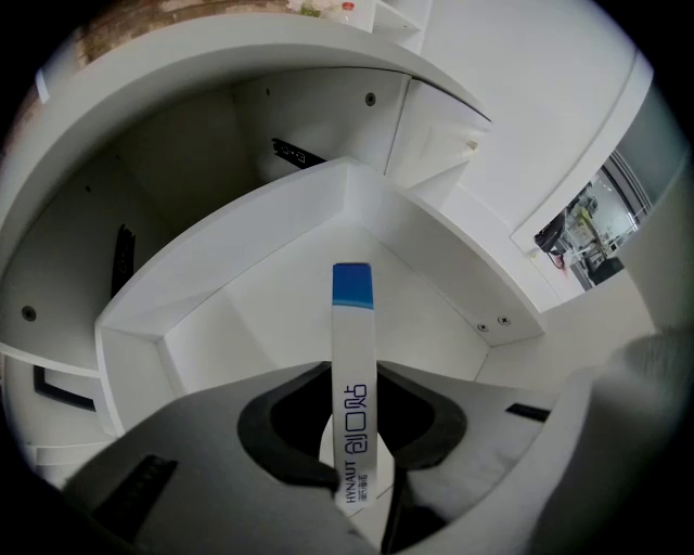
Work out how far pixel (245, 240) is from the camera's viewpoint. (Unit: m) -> Approximately 0.146 m
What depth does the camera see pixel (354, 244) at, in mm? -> Approximately 211 mm
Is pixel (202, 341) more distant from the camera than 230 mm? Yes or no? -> No
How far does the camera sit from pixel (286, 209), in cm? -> Approximately 15.8 cm
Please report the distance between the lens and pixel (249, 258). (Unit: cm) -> Approximately 16.6 cm
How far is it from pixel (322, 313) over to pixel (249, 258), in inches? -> Approximately 4.0 in
